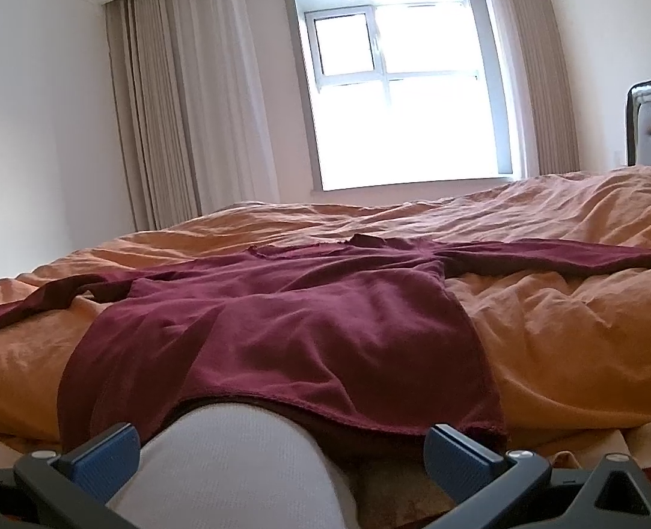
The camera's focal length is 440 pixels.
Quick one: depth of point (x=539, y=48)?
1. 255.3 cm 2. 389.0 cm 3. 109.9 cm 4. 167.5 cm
1
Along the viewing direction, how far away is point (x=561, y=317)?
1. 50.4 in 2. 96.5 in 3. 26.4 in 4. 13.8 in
4
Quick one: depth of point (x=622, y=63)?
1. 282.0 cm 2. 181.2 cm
2
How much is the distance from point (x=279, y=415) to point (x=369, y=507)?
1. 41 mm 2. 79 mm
2
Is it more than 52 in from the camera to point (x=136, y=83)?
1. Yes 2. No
1
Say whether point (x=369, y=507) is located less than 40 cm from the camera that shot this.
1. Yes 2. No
1
